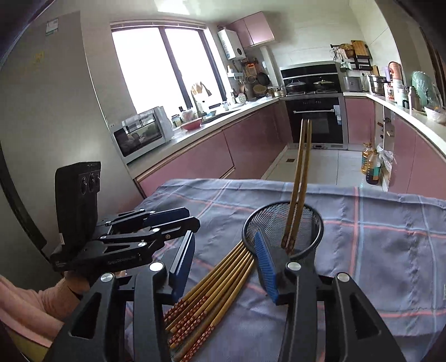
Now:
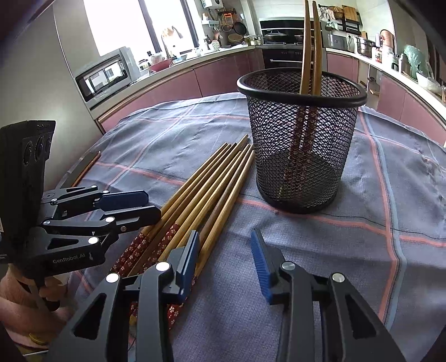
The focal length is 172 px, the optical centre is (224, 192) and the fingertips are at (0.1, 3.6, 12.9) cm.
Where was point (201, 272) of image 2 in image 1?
[217, 325]
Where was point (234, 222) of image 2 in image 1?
[241, 297]
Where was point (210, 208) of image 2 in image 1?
[227, 288]
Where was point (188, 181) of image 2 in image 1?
[216, 267]
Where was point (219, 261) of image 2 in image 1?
[229, 320]
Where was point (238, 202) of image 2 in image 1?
[245, 286]
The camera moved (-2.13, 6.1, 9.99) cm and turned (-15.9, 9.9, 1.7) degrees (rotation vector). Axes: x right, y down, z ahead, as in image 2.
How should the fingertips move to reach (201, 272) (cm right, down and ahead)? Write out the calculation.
In image 1: (217, 325)
Lens distortion: too large to triangulate
Depth ≈ 12.0 cm
Right of the camera ≈ -1.7 cm
Down from the camera ≈ 6.0 cm
Offset = (right, down, depth) - fingertips = (-1.7, 6.0, 12.0) - (0.1, 3.6, 12.9) = (-1.8, 2.4, -0.9) cm
Would closing now pinch that exact spot? no
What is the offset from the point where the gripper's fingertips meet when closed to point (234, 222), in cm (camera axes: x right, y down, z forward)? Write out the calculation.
In image 1: (241, 297)
Lens distortion: too large to triangulate
Depth ≈ 14.3 cm
Right of the camera = (x - centre x) * depth / focal length = (234 - 224) * 14.3 / 172 = 0.8 cm
Down from the camera = (y - centre y) * depth / focal length = (222 - 192) * 14.3 / 172 = 2.5 cm
Offset = (right, down, depth) - fingertips = (0.8, 2.5, 14.3) - (0.1, 3.6, 12.9) = (0.7, -1.1, 1.4) cm
Would closing now pinch that exact spot? no
